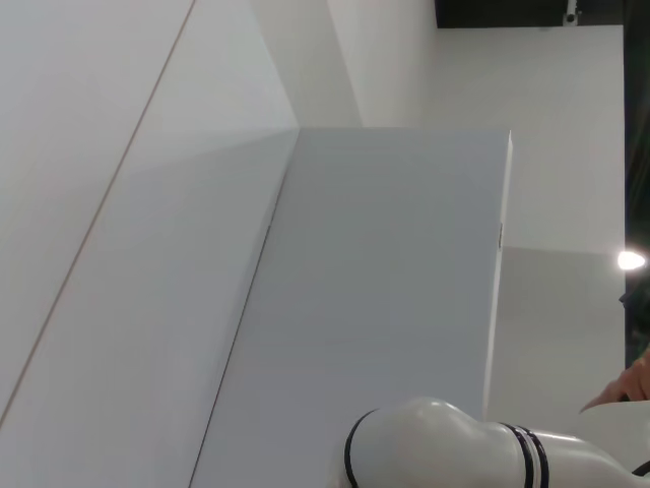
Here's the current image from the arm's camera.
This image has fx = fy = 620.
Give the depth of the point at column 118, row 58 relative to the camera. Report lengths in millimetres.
678 mm
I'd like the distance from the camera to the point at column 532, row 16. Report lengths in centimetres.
262.6 cm
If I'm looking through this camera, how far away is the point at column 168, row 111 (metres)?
0.777 m
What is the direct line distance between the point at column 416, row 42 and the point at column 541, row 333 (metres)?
1.177 m
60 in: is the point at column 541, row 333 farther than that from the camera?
Yes
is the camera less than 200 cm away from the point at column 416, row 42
No
